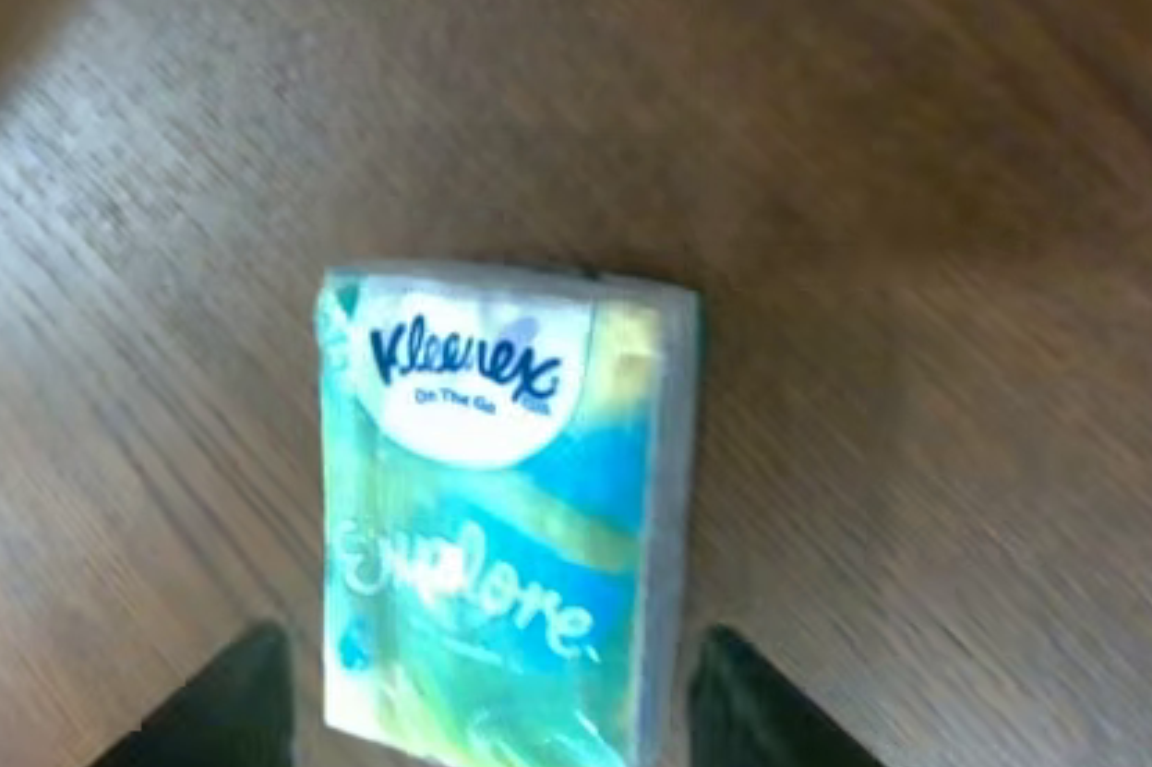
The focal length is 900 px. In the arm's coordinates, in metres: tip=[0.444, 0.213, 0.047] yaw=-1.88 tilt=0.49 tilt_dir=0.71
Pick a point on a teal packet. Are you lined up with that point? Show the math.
Teal packet: pixel (510, 375)
Where the gripper would land: (559, 585)
Gap right in the picture ≈ -0.009 m
Gap up in the picture ≈ 0.027 m
Picture right, in the arm's axes = (cos(yaw), sin(yaw)) = (cos(-1.88), sin(-1.88)) = (-0.304, -0.953)
Picture up, in the arm's axes = (-sin(yaw), cos(yaw)) = (0.953, -0.304)
Move = gap right · picture right + gap up · picture up = -0.009 · (-0.304, -0.953) + 0.027 · (0.953, -0.304) = (0.028, 0.000) m
Target = tip + move = (0.444, 0.213) + (0.028, 0.000) = (0.472, 0.213) m
Length of the move = √(0.028² + 0.000²) = 0.028 m
Lined up (within 0.02 m)? 0.028 ≥ 0.02, so no
